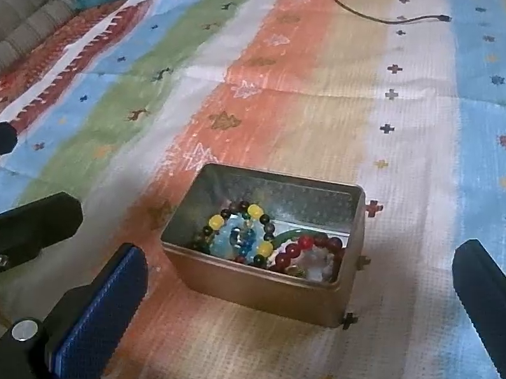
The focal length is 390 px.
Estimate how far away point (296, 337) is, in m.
0.269
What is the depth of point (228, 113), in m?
0.475
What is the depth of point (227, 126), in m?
0.454
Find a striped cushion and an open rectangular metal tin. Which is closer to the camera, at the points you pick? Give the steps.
Striped cushion: at (2, 30), depth ≈ 67.2 cm
Open rectangular metal tin: at (245, 288), depth ≈ 27.1 cm
Depths: 27.1 < 67.2
Closer: open rectangular metal tin
